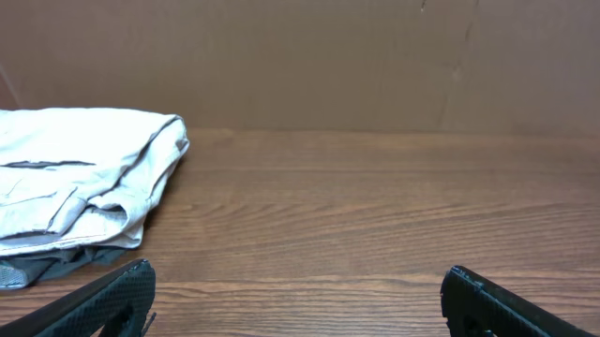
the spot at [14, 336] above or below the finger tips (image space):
below
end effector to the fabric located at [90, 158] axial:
25.0cm
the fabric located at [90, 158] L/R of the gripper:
left
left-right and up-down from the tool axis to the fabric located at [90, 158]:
left: 24.5cm / down: 7.2cm
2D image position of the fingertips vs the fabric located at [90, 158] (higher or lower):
lower
